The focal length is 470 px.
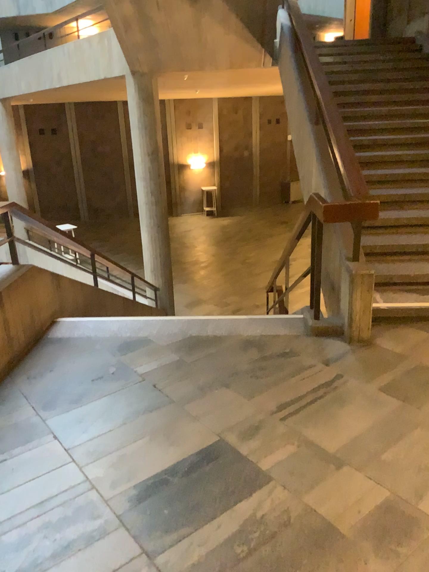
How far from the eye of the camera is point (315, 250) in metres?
3.17

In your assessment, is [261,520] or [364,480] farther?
[364,480]

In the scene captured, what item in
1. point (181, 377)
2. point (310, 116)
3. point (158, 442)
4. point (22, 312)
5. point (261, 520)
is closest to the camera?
point (261, 520)

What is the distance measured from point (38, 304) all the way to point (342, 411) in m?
2.20

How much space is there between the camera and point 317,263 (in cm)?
319

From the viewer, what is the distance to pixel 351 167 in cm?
324

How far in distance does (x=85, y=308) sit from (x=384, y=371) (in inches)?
98.7

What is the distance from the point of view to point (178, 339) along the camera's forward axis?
10.8 ft

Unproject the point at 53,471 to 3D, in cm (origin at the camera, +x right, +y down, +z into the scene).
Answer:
(-70, 84, 208)

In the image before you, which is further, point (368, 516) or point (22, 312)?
point (22, 312)

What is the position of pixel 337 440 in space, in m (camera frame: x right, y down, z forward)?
(0.58, 0.75, 2.21)

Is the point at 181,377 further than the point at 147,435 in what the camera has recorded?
Yes

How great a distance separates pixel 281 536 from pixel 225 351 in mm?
1480

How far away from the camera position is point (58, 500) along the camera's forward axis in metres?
1.92

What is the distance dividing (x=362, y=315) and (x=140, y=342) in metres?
1.49

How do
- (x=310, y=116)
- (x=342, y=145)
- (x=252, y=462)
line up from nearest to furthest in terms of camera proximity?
(x=252, y=462), (x=342, y=145), (x=310, y=116)

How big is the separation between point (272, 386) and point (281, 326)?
2.60 ft

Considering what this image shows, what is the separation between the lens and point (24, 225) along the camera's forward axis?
11.6 ft

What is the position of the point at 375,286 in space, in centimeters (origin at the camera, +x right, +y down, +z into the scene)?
(126, 5, 370)

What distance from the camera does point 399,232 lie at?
4.01 metres

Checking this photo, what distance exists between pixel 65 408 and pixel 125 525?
2.93 feet

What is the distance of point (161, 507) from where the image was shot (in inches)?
73.5

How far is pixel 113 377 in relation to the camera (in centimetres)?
282
